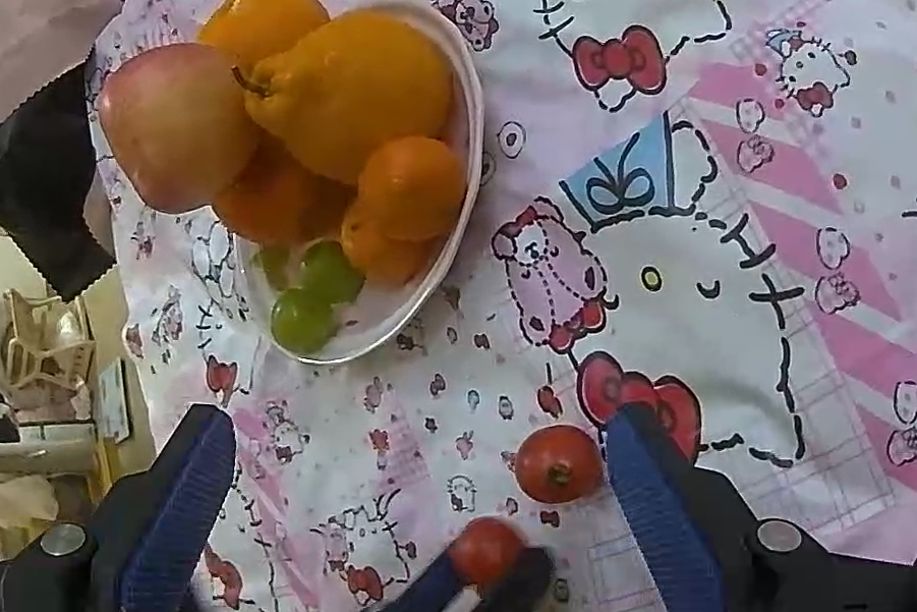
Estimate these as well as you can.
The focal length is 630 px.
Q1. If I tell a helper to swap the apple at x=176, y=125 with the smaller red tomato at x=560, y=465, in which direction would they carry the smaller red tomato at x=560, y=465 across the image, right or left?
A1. left

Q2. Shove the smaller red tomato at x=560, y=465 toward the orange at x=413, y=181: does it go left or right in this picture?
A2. left

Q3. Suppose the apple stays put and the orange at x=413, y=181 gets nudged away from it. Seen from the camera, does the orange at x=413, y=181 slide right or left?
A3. right

